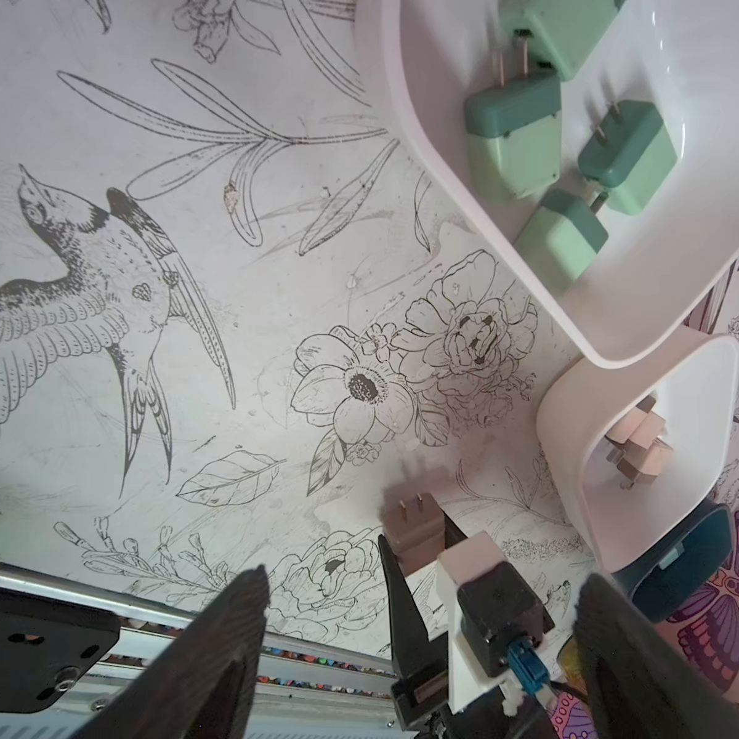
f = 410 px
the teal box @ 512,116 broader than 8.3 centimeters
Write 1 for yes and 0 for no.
0
